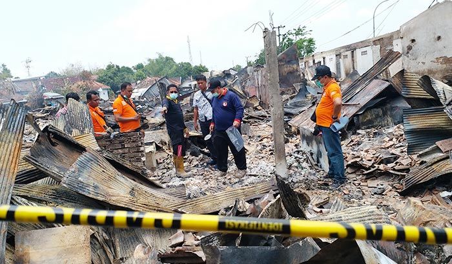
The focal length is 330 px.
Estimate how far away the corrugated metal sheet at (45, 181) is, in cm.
411.3
